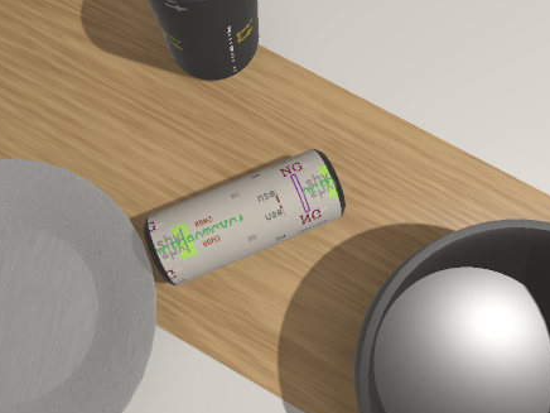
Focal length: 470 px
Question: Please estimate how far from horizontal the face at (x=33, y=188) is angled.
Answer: 25 deg.

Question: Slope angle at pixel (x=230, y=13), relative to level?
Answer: 90 deg.

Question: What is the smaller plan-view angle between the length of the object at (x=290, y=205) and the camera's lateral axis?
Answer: 23 deg.

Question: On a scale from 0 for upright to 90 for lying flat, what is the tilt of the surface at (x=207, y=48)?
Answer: 0 deg.

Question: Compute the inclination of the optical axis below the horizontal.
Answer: 80 deg.

